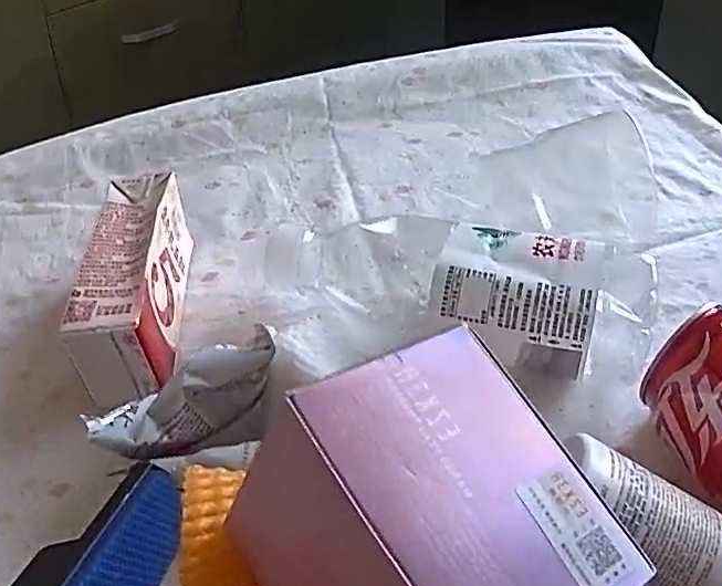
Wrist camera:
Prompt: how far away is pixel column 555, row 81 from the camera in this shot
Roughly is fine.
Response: Estimated at 49 centimetres.

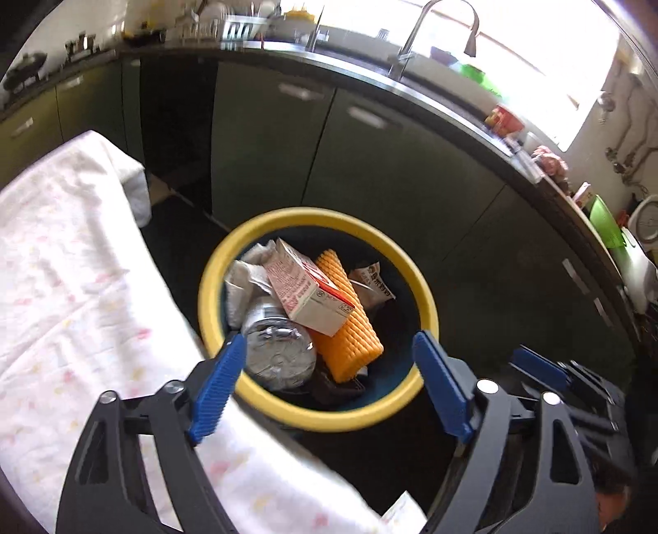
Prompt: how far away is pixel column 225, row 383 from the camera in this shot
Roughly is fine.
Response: Estimated at 9 centimetres.

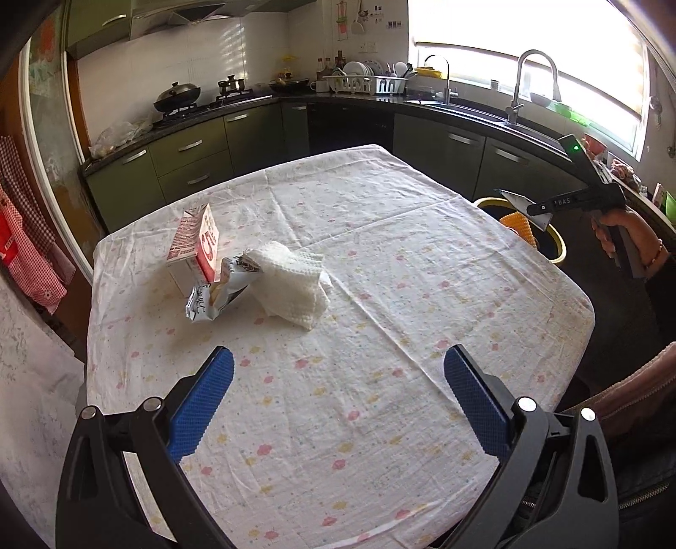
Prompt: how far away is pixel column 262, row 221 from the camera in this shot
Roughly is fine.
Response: Estimated at 35 centimetres.

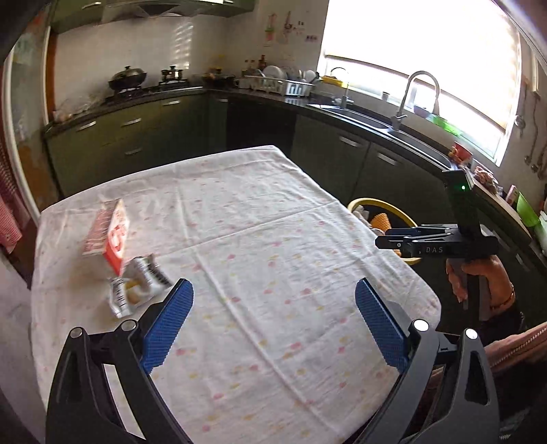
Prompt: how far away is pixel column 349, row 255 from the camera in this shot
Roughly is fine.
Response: Estimated at 31 centimetres.

